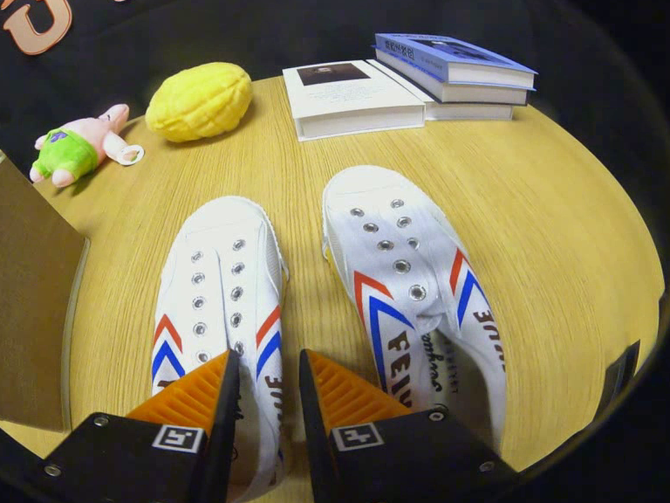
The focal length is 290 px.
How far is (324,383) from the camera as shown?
0.11m

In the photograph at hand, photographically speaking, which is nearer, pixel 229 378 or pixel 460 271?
pixel 229 378

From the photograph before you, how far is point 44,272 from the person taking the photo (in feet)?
0.53

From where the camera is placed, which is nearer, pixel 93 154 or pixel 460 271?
pixel 460 271

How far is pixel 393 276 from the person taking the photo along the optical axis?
148mm

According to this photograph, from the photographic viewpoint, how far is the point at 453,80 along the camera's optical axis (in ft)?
0.87

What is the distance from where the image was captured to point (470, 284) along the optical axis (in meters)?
0.14

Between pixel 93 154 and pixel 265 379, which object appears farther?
pixel 93 154

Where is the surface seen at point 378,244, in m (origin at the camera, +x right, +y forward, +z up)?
(0.025, 0.162, 0.004)

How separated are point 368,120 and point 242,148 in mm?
164

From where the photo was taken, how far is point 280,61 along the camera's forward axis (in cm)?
53.0

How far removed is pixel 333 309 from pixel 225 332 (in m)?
0.08

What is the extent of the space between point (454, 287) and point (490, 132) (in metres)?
0.31

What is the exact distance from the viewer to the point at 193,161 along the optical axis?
32.6 cm

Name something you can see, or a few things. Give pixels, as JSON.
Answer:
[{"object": "bench", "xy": [557, 217]}]

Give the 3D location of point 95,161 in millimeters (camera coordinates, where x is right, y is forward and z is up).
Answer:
(-400, 339, 177)

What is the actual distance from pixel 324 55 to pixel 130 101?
0.54 meters

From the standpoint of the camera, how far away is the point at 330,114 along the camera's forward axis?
30.1cm
